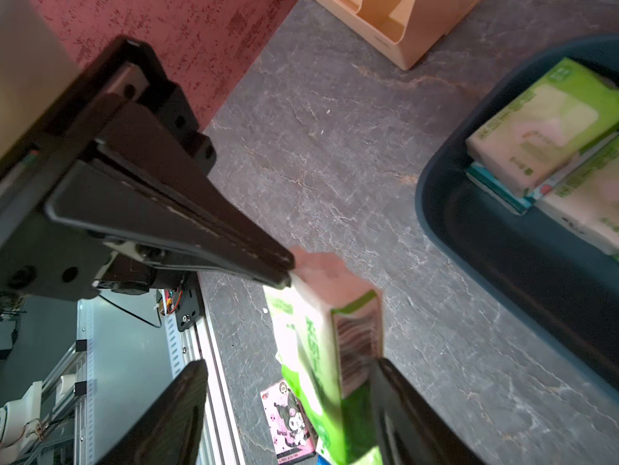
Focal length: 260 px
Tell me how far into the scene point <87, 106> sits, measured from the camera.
The camera is separated from point <87, 106> by 8.5 centimetres.

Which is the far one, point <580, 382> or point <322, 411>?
Of point <580, 382> and point <322, 411>, the one sitting further away is point <580, 382>.

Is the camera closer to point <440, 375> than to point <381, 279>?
Yes

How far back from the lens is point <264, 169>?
Relative to the camera, point <264, 169> sits at a depth of 42.6 centimetres.

